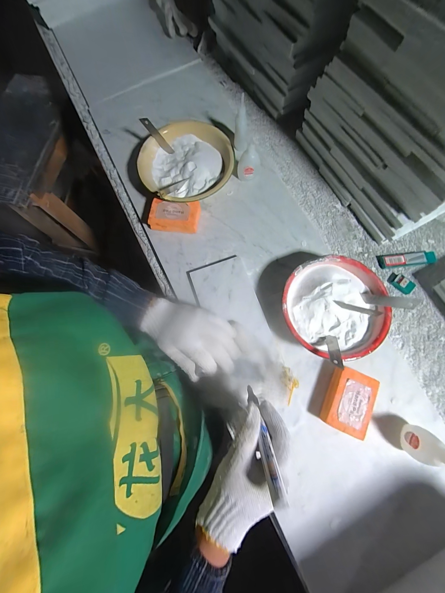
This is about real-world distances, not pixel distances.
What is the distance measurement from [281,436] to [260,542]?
129.5cm

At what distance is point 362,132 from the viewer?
38.1 cm

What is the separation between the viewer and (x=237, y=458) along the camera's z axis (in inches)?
9.37

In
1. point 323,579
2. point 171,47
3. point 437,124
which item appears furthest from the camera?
point 171,47

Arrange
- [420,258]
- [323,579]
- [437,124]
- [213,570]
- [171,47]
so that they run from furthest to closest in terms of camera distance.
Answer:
[171,47] > [420,258] > [323,579] > [437,124] > [213,570]

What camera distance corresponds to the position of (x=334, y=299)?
35.5 centimetres

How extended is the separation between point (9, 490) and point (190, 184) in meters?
0.460

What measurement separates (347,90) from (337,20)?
99mm

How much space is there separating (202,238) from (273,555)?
1446mm

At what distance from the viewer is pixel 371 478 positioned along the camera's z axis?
0.337 meters

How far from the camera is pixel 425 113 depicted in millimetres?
288

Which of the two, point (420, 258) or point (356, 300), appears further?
point (420, 258)

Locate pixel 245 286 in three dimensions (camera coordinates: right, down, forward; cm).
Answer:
(4.3, -1.9, 41.3)

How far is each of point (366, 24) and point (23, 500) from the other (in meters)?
0.616

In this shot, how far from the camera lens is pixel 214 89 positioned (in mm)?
534

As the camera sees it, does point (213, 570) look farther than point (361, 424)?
No

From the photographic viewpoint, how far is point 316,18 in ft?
1.124

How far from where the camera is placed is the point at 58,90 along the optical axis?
842 mm

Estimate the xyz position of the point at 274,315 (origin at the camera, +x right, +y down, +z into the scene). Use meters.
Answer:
(0.095, 0.035, 0.404)

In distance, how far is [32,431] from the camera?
0.146 meters

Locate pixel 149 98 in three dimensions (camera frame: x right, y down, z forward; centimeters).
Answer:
(-18.0, -48.6, 54.5)

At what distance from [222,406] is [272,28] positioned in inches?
28.86

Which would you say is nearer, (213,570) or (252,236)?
(213,570)
